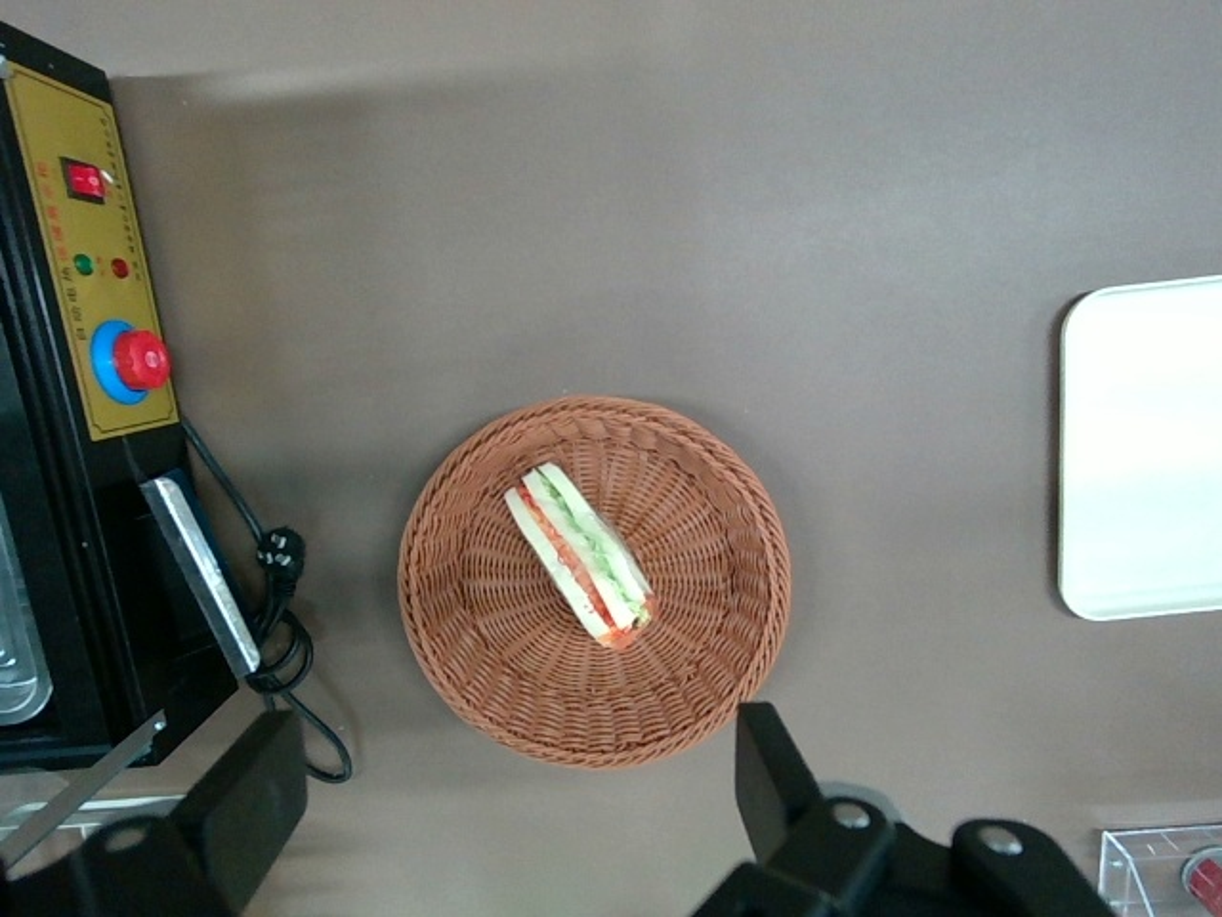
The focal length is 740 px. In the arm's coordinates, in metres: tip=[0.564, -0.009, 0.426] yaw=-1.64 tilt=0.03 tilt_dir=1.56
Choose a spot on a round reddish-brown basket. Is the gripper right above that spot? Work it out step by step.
Round reddish-brown basket: at (697, 629)
Going straight down, the gripper lands at: (613, 447)
Error right in the image: about 0.066 m
Error up in the image: about -0.149 m
Image right, in the arm's axes = (cos(yaw), sin(yaw)) = (cos(-1.64), sin(-1.64)) = (-0.069, -0.998)
Image up, in the arm's axes = (-sin(yaw), cos(yaw)) = (0.998, -0.069)
Move = error right * image right + error up * image up = 0.066 * (-0.069, -0.998) + (-0.149) * (0.998, -0.069) = (-0.153, -0.056) m
New position = tip + move = (0.564, -0.009) + (-0.153, -0.056) = (0.411, -0.065) m
Distance to move = sqrt((-0.153)^2 + (-0.056)^2) = 0.163 m
Lined up (within 0.02 m)? 0.163 >= 0.02, so no
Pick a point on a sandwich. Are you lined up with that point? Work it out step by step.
Sandwich: at (581, 553)
Going straight down, the gripper lands at: (613, 447)
Error right in the image: about -0.020 m
Error up in the image: about -0.062 m
Image right, in the arm's axes = (cos(yaw), sin(yaw)) = (cos(-1.64), sin(-1.64)) = (-0.069, -0.998)
Image up, in the arm's axes = (-sin(yaw), cos(yaw)) = (0.998, -0.069)
Move = error right * image right + error up * image up = -0.020 * (-0.069, -0.998) + (-0.062) * (0.998, -0.069) = (-0.060, 0.024) m
New position = tip + move = (0.564, -0.009) + (-0.060, 0.024) = (0.504, 0.015) m
Distance to move = sqrt((-0.060)^2 + 0.024^2) = 0.065 m
Lined up (within 0.02 m)? 0.065 >= 0.02, so no
